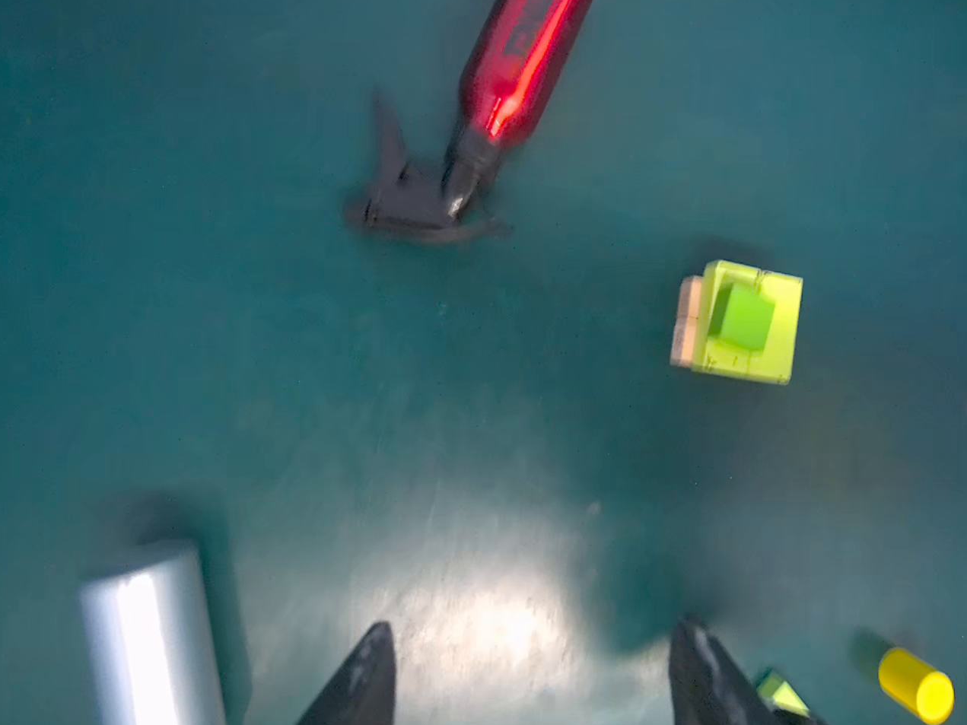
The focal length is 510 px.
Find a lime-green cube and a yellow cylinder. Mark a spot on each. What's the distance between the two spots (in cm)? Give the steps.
Lime-green cube: at (743, 312), depth ≈ 29.8 cm
Yellow cylinder: at (911, 679), depth ≈ 34.4 cm
Difference in the image plane ≈ 26.4 cm
Depth difference = 34.4 − 29.8 = 4.6 cm
Distance = √(difference in the image plane² + depth difference²) = √(26.4² + 4.6²) = 26.8 cm
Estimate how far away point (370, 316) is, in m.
0.29
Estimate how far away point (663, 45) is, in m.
0.33
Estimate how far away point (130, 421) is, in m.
0.27
